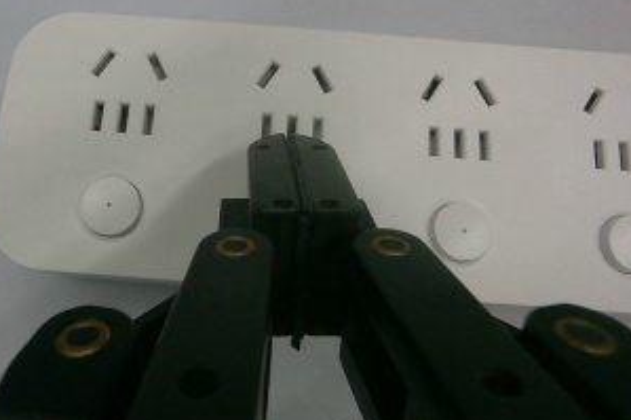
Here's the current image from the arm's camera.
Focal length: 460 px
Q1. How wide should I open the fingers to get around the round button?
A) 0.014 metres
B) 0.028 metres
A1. A)

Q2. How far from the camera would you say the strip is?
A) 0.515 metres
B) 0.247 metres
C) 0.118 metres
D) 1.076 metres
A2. C)

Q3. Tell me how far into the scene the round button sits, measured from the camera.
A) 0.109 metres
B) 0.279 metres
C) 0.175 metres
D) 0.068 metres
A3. A)

